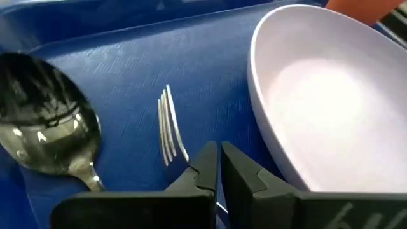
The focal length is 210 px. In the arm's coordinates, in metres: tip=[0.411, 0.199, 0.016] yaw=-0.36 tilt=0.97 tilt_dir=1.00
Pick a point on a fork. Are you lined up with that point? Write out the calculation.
Fork: pixel (169, 124)
Where the gripper would land, going straight down: (211, 165)
Error right in the image ≈ -0.029 m
Error up in the image ≈ 0.024 m
Image right, in the arm's axes = (cos(yaw), sin(yaw)) = (cos(-0.36), sin(-0.36)) = (0.936, -0.352)
Image up, in the arm's axes = (-sin(yaw), cos(yaw)) = (0.352, 0.936)
Move = error right × image right + error up × image up = -0.029 × (0.936, -0.352) + 0.024 × (0.352, 0.936) = (-0.019, 0.033) m
Goal = tip + move = (0.411, 0.199) + (-0.019, 0.033) = (0.392, 0.232) m
Distance to move = √((-0.019)² + 0.033²) = 0.038 m
Lined up (within 0.02 m)? 0.038 ≥ 0.02, so no
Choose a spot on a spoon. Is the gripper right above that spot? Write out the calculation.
Spoon: pixel (47, 130)
Where the gripper would land, going straight down: (211, 165)
Error right in the image ≈ -0.086 m
Error up in the image ≈ 0.002 m
Image right, in the arm's axes = (cos(yaw), sin(yaw)) = (cos(-0.36), sin(-0.36)) = (0.936, -0.352)
Image up, in the arm's axes = (-sin(yaw), cos(yaw)) = (0.352, 0.936)
Move = error right × image right + error up × image up = -0.086 × (0.936, -0.352) + 0.002 × (0.352, 0.936) = (-0.080, 0.032) m
Goal = tip + move = (0.411, 0.199) + (-0.080, 0.032) = (0.331, 0.231) m
Distance to move = √((-0.080)² + 0.032²) = 0.086 m
Lined up (within 0.02 m)? 0.086 ≥ 0.02, so no
